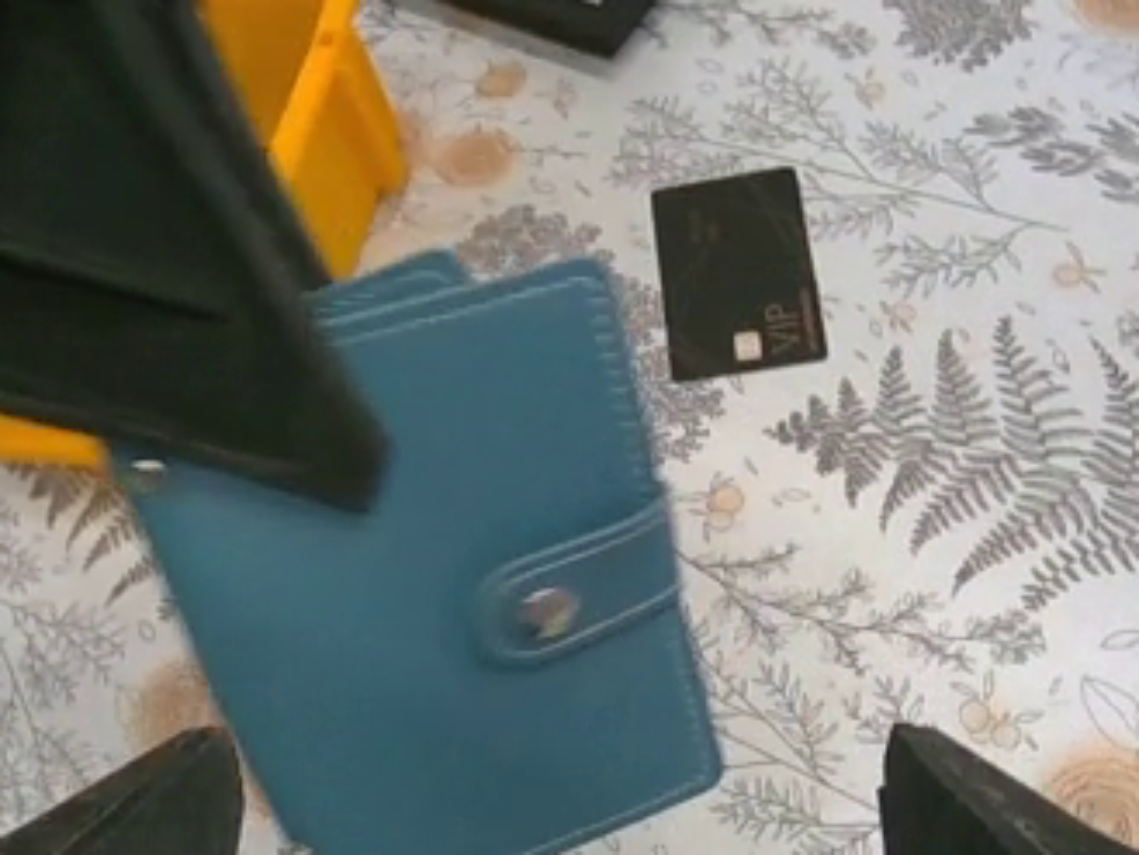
Width-wise, the black card at (742, 299) comes in at 2.1 inches.
From the camera's viewpoint, the farther of the card holder at (455, 680) and the black card at (742, 299) is the black card.
The camera sees the yellow bin at (278, 22) at a depth of 19.2 inches.
